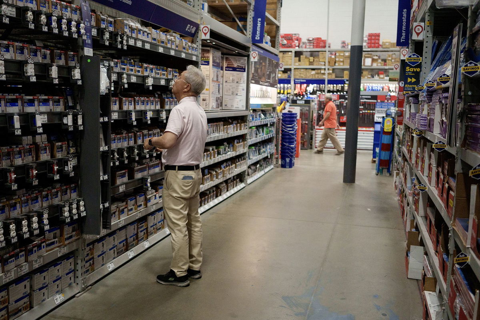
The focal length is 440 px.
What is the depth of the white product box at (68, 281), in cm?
341.2
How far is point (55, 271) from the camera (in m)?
3.256
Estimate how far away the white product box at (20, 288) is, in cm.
291.8
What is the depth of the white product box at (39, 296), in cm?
310.7
